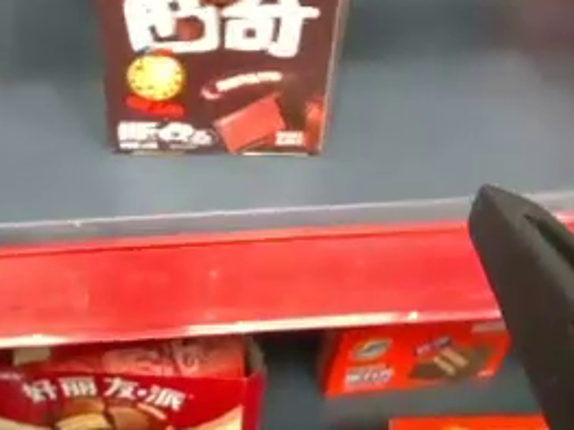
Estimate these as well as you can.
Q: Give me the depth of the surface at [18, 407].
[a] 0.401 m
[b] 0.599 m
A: b
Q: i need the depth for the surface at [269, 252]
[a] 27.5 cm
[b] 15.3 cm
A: a
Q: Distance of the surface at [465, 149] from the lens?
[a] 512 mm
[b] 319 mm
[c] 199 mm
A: b
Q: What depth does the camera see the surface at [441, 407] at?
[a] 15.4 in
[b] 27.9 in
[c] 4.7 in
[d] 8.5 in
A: b
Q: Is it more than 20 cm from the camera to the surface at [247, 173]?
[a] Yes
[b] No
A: a
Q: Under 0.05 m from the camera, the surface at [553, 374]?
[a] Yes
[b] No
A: b
